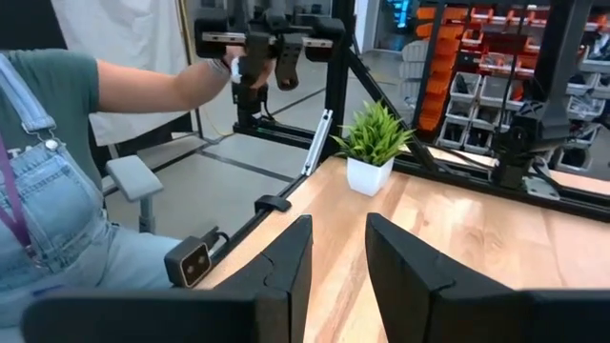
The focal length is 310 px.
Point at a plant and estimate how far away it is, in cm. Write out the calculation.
Position in the image: (377, 137)
Edges: (354, 158), (390, 115)
Size in the image = sqrt((390 - 354)^2 + (158 - 115)^2) = 56 px
Physical size ≈ 9.4 cm
Distance from the camera = focal length * physical size / size in the image = 310 * 9.4 / 56 = 52.0 cm
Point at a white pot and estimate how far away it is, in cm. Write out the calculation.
Position in the image: (367, 176)
Edges: (347, 177), (388, 176)
Size in the image = sqrt((388 - 347)^2 + (177 - 176)^2) = 41 px
Physical size ≈ 7.5 cm
Distance from the camera = focal length * physical size / size in the image = 310 * 7.5 / 41 = 56.7 cm
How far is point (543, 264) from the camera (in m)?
0.431
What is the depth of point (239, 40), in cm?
37.9
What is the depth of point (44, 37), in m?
1.380
